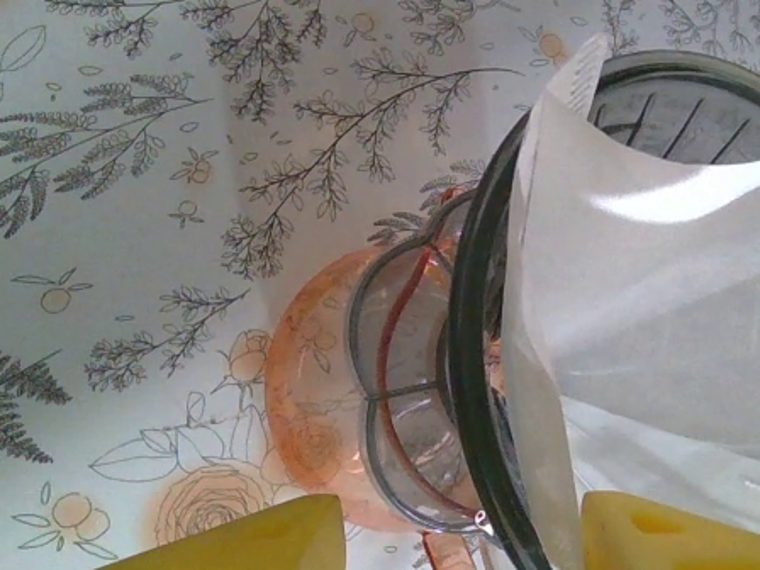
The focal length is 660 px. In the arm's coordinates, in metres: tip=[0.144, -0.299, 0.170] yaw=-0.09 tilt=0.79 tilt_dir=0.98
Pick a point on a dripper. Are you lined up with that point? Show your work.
Dripper: at (475, 348)
Going straight down, the gripper lands at: (462, 522)
Error right in the image ≈ 0.001 m
Error up in the image ≈ 0.025 m
Image right, in the arm's axes = (cos(yaw), sin(yaw)) = (cos(-0.09), sin(-0.09)) = (0.996, -0.090)
Image up, in the arm's axes = (-sin(yaw), cos(yaw)) = (0.090, 0.996)
Move = error right × image right + error up × image up = 0.001 × (0.996, -0.090) + 0.025 × (0.090, 0.996) = (0.003, 0.025) m
Target = tip + move = (0.144, -0.299) + (0.003, 0.025) = (0.147, -0.274) m
Length of the move = √(0.003² + 0.025²) = 0.025 m
Lined up (within 0.02 m)? 0.025 ≥ 0.02, so no
